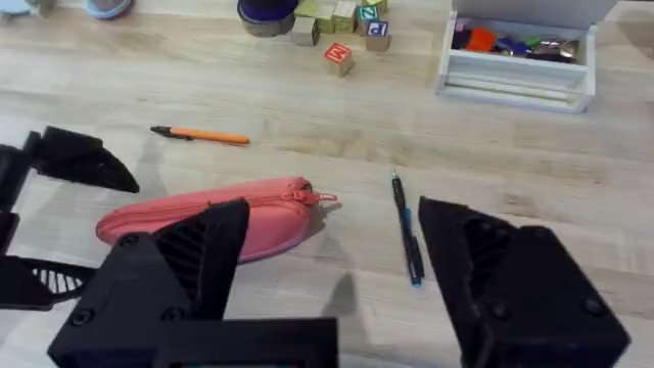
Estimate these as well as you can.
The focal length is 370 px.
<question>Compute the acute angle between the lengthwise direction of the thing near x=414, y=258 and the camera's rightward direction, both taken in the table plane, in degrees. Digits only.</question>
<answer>84</answer>
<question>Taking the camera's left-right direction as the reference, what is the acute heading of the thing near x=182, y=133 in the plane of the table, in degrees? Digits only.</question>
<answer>9</answer>
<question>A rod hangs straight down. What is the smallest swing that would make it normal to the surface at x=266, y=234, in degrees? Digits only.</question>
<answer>69</answer>
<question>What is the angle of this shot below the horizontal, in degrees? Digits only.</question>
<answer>66</answer>
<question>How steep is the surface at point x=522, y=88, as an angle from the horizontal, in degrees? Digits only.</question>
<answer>1</answer>
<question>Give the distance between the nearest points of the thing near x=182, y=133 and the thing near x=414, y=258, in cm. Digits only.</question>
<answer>19.9</answer>
